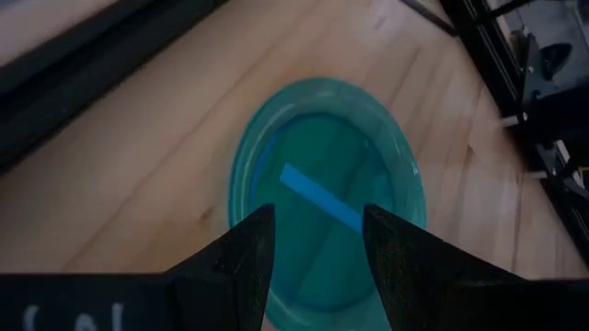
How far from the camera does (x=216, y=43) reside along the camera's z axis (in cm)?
14.8

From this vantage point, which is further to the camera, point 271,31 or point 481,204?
point 481,204

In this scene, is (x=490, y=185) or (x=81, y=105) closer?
(x=81, y=105)

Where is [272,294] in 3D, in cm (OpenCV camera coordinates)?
(-1.1, 6.1, 14.4)

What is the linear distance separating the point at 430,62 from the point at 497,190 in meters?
0.180

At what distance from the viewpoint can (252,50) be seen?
16.1 centimetres

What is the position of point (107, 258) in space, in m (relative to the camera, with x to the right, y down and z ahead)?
(-0.069, 0.033, 0.107)

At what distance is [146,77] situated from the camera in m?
0.125

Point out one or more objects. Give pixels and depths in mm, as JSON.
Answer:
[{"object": "teal plate", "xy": [322, 185], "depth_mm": 177}]

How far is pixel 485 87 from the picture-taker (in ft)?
1.269

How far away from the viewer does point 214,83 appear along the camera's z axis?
14.4 cm

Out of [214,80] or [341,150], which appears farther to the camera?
[341,150]

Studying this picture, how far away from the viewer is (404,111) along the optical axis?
0.251 m

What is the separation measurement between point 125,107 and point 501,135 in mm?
440

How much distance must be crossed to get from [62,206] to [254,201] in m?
0.075

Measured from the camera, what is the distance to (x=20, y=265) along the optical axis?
0.093 metres

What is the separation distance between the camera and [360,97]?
0.648 feet
